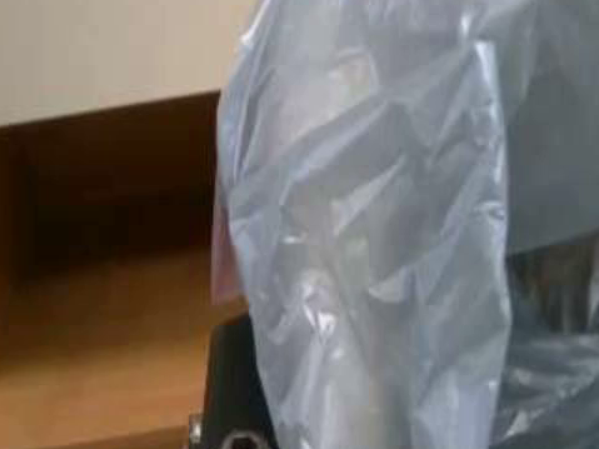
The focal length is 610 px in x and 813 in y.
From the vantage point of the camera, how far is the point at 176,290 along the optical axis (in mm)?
593

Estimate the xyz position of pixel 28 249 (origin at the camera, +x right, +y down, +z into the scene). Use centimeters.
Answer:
(-29.2, 2.0, 64.2)

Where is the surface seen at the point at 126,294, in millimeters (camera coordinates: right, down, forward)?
(-170, 52, 592)

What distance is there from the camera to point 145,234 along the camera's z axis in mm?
659

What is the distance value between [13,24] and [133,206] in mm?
376

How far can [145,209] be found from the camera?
69.6 centimetres

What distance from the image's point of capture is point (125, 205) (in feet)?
2.306

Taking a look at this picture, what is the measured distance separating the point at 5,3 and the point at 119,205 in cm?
38.5

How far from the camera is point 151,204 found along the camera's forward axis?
704 millimetres

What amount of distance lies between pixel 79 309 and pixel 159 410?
0.144 meters

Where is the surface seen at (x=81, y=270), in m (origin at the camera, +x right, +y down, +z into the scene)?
(-0.225, 0.036, 0.620)

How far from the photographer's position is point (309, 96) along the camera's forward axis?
113 millimetres

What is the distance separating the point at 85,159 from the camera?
69.5cm

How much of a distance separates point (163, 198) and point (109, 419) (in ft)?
0.883

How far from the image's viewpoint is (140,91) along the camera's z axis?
0.362 m

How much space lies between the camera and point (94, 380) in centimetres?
51.2
